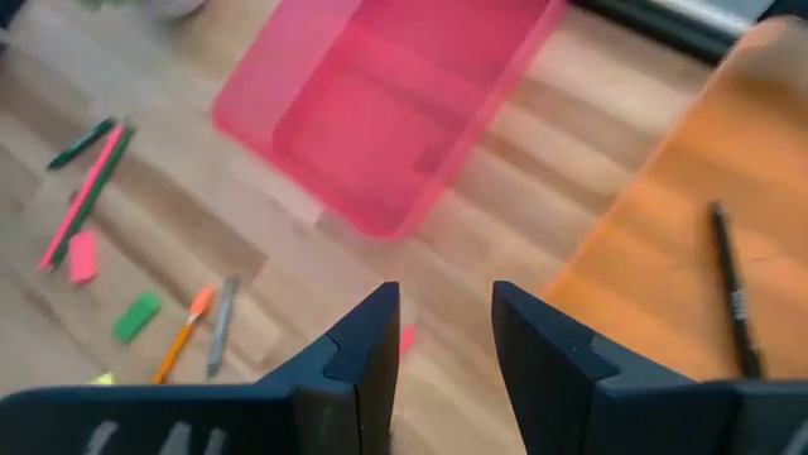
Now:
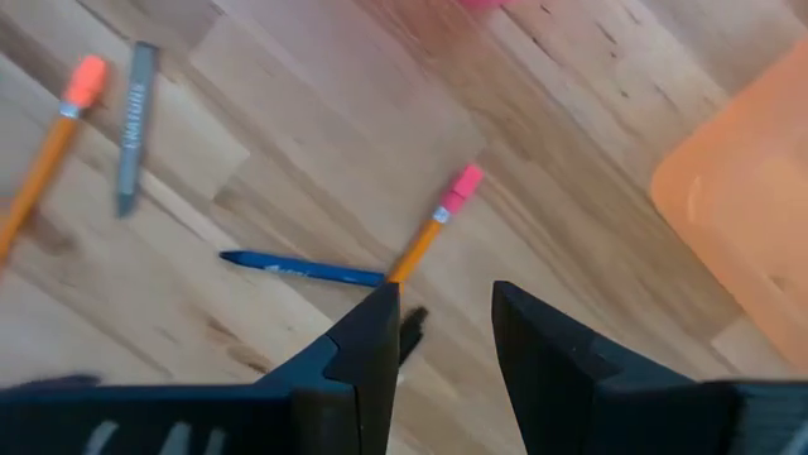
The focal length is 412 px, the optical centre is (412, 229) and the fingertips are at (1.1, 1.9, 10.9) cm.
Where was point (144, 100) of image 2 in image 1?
[227, 309]
